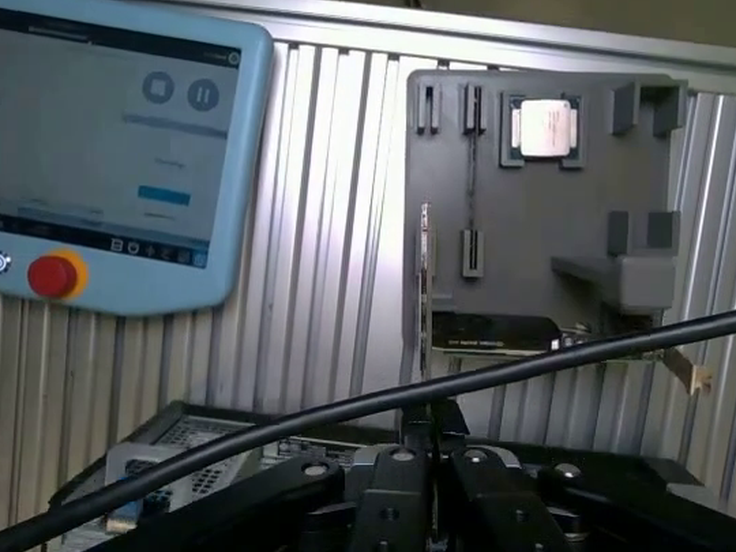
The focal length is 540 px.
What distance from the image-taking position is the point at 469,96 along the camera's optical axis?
39.6 centimetres

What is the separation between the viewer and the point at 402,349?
0.441 meters

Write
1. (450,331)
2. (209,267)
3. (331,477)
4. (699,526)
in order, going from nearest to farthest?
1. (699,526)
2. (331,477)
3. (450,331)
4. (209,267)

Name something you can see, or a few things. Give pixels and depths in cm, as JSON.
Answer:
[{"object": "flat grey plastic parts holder", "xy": [641, 113], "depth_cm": 40.8}, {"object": "red button", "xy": [52, 277], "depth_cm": 38.7}]

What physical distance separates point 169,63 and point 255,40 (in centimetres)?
6.7

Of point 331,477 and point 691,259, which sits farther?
point 691,259

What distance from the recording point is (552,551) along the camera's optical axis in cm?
7.5

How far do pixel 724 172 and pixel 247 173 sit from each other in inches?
14.78

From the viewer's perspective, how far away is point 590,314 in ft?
1.383

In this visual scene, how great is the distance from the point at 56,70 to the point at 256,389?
11.35 inches

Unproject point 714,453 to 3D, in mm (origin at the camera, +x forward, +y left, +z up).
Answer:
(434, -289, -148)

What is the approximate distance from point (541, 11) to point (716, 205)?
0.967 meters

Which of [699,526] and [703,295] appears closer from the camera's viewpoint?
[699,526]

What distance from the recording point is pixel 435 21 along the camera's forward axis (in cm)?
41.7

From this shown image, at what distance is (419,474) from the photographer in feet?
0.345

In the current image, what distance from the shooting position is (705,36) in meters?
1.189

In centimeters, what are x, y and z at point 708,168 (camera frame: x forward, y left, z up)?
(41.6, -27.3, 8.7)

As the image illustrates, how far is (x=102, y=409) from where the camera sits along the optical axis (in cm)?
45.3
